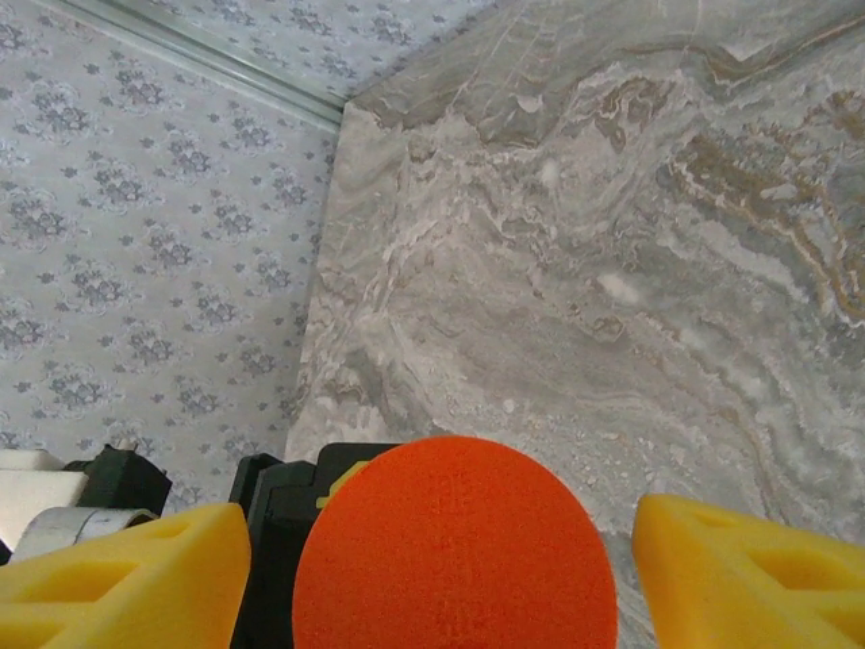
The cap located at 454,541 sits 1 cm from the gripper's fingertips.
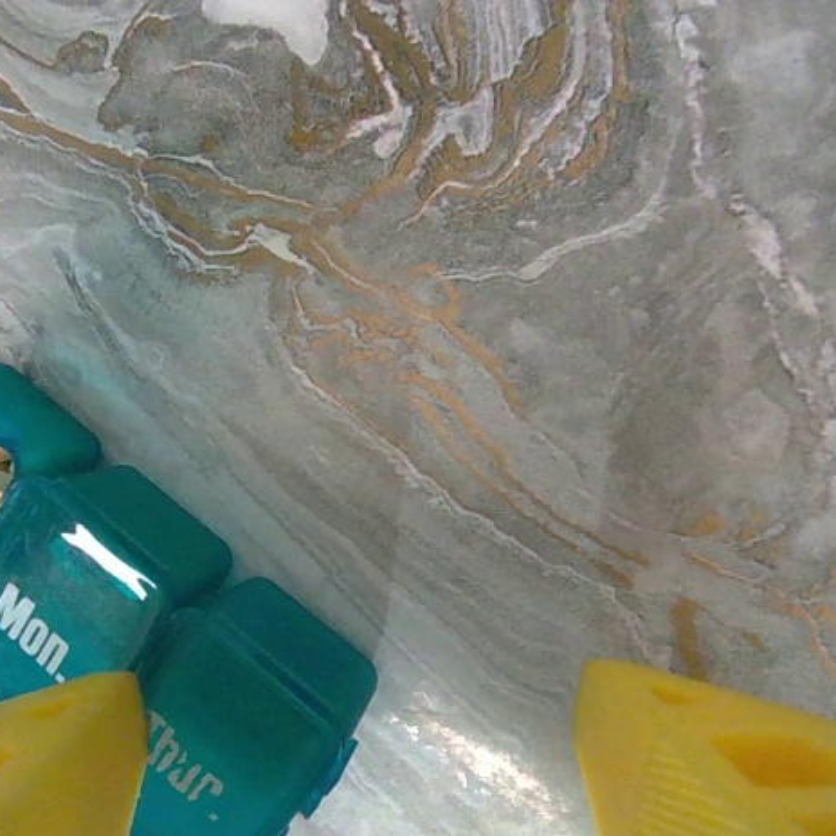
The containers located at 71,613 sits 4 cm from the gripper's fingertips.
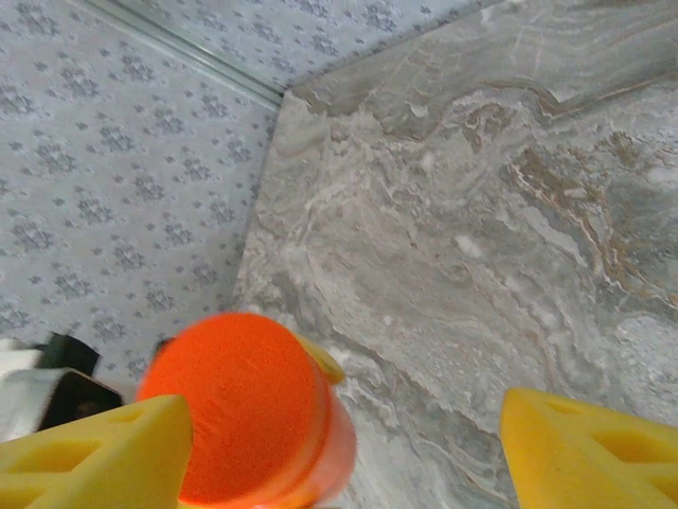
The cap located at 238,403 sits 3 cm from the gripper's fingertips.
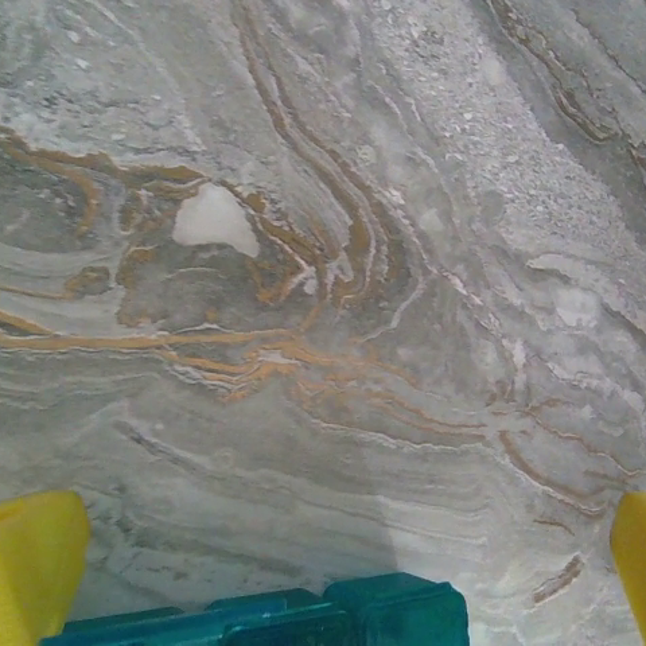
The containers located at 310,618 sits 3 cm from the gripper's fingertips.
